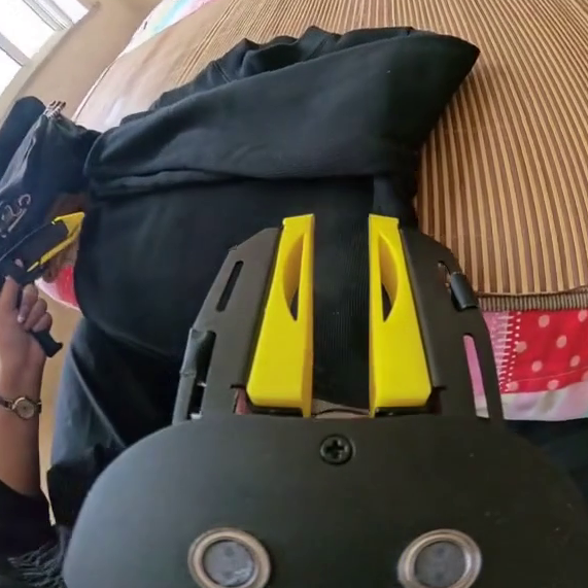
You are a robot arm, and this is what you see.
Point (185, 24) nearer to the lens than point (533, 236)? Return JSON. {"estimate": false}
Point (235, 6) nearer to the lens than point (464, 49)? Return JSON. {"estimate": false}
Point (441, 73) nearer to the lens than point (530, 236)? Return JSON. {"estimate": false}
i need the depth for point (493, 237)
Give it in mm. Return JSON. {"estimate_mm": 179}
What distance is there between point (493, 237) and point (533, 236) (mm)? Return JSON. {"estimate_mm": 33}
